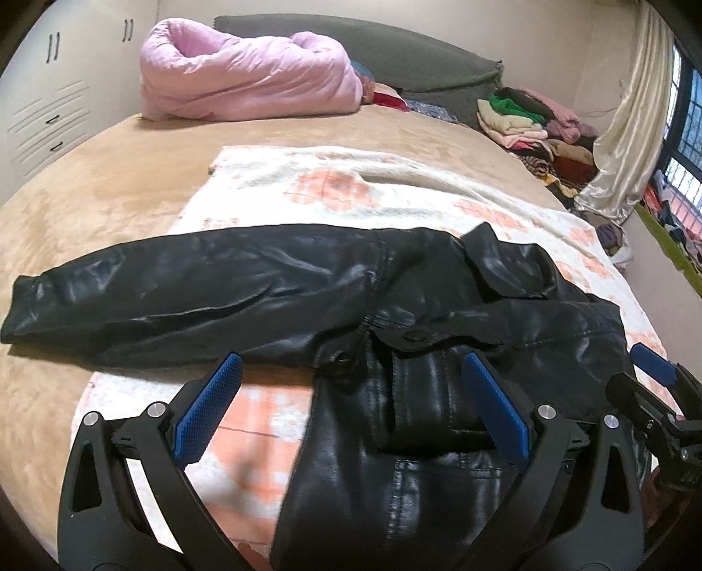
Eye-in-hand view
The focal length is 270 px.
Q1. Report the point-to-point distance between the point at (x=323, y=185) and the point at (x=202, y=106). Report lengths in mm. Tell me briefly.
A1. 647 millimetres

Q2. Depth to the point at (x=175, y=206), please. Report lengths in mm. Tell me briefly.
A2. Roughly 319 millimetres.

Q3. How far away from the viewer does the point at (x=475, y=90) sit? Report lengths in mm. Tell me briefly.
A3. Close to 1432 millimetres.

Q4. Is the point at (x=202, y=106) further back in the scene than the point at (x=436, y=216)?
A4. yes

